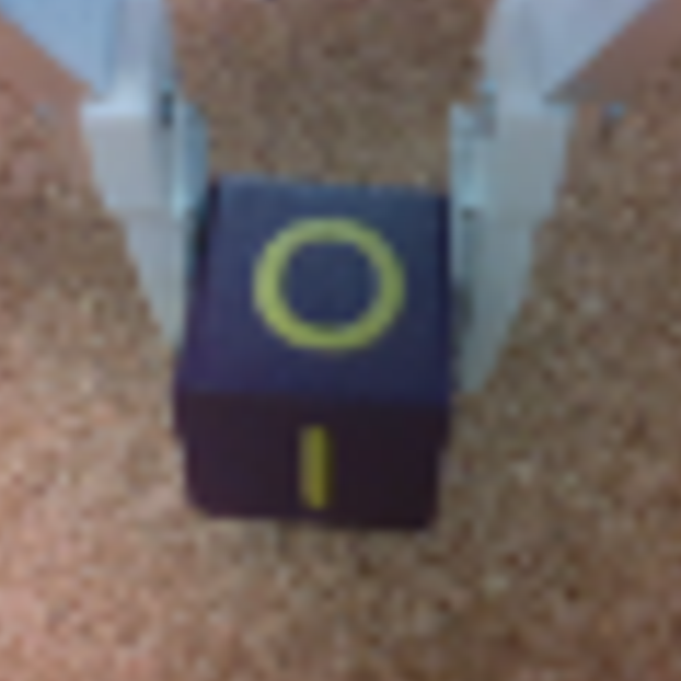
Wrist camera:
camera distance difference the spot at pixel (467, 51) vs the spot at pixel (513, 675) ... 8 centimetres
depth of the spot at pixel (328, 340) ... 16 centimetres
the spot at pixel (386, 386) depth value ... 16 centimetres
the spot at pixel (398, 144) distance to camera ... 25 centimetres
